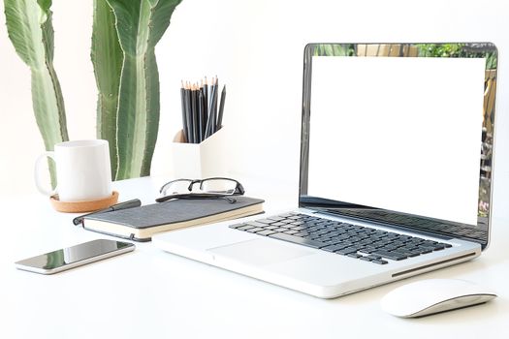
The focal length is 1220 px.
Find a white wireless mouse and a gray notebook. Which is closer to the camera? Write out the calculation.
White wireless mouse: pixel (433, 297), depth ≈ 115.7 cm
Gray notebook: pixel (170, 217), depth ≈ 150.3 cm
Compare the depths: 115.7 < 150.3
Answer: white wireless mouse
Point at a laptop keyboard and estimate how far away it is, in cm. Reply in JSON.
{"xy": [340, 238], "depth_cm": 137.4}
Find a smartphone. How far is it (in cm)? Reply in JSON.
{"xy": [74, 256], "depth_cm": 137.7}
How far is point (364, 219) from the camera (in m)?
1.457
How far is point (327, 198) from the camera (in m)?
1.510
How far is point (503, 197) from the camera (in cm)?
153.1
